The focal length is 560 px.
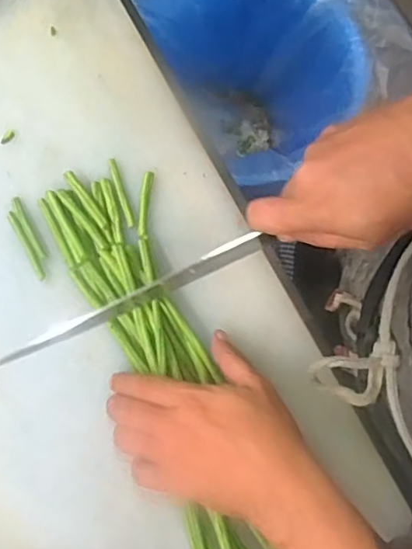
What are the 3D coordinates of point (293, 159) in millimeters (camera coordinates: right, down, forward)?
(141, -193, 917)

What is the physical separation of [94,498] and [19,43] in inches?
15.97

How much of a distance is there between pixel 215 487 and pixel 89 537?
0.386 feet

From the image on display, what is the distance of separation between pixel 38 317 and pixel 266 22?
0.90m

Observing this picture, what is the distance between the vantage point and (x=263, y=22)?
1118 mm

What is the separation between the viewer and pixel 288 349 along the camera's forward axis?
0.49 m

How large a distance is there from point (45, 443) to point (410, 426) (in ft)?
0.88

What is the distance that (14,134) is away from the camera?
0.49 metres

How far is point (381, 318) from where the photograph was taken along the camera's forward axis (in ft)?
1.41

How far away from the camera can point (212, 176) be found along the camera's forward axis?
0.50 m

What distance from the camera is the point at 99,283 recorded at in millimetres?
472

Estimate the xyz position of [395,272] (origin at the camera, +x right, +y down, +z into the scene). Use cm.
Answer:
(13.6, -0.4, 41.9)

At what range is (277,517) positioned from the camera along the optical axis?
367mm

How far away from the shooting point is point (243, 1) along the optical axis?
1053 millimetres

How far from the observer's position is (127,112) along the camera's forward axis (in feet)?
1.66

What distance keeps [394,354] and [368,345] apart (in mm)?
33

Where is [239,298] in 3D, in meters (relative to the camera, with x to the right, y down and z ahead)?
(0.027, 0.018, 0.490)
